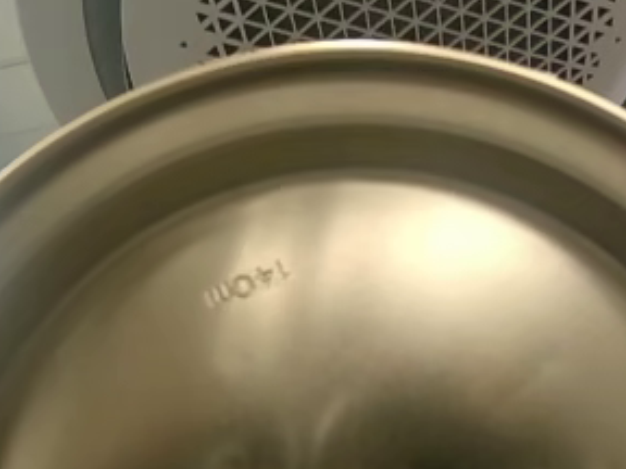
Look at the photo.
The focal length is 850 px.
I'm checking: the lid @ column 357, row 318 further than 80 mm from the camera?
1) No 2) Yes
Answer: 2) Yes
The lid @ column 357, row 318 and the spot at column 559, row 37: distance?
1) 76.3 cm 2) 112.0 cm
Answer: 2) 112.0 cm
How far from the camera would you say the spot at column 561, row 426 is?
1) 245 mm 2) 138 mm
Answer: 2) 138 mm
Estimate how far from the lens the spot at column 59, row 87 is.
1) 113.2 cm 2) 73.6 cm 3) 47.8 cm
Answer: 1) 113.2 cm
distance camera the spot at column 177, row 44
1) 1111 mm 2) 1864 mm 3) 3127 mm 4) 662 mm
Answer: 1) 1111 mm
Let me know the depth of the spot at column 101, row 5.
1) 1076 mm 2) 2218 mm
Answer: 1) 1076 mm
